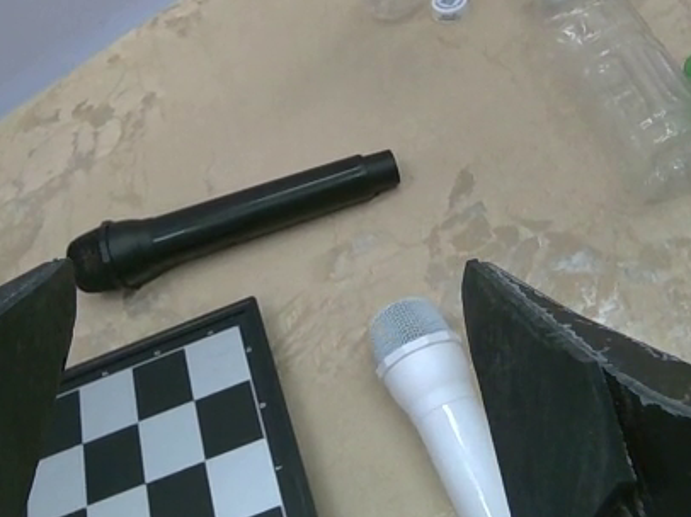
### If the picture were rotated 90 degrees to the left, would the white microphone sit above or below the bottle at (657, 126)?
below

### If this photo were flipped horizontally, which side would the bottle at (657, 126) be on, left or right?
left

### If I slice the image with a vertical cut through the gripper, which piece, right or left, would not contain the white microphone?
left

